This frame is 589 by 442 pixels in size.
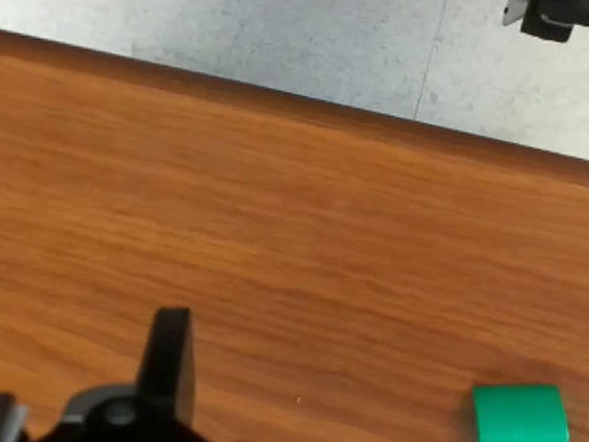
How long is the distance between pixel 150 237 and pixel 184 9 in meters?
0.854

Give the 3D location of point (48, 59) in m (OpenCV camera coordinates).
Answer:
(-0.092, -0.060, 0.287)

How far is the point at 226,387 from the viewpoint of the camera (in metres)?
0.291

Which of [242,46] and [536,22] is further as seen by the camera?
[242,46]

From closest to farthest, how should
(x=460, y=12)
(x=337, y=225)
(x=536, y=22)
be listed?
(x=337, y=225) → (x=536, y=22) → (x=460, y=12)

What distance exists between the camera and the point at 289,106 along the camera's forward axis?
0.934 ft

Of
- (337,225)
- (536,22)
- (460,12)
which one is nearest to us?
(337,225)

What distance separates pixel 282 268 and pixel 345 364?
4.3cm

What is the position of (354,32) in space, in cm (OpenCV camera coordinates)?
(8.1, -25.6, 105.6)

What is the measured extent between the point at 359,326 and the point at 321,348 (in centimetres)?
1.7

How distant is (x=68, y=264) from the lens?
0.951 ft

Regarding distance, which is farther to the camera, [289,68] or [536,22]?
[289,68]

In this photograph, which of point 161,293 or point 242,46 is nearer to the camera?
point 161,293

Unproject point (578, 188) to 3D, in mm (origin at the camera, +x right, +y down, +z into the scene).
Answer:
(98, -11, 270)

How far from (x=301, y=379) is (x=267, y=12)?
33.54 inches

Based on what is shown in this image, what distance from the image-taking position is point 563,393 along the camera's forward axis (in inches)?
10.92

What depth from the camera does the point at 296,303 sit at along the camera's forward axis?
0.283 m

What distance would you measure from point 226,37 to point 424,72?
279 mm

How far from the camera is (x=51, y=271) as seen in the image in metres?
0.291

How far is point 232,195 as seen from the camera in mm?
281

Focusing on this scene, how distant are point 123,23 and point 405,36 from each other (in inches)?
15.59

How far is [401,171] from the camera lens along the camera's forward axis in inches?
10.81

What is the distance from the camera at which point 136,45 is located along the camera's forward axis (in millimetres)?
1097
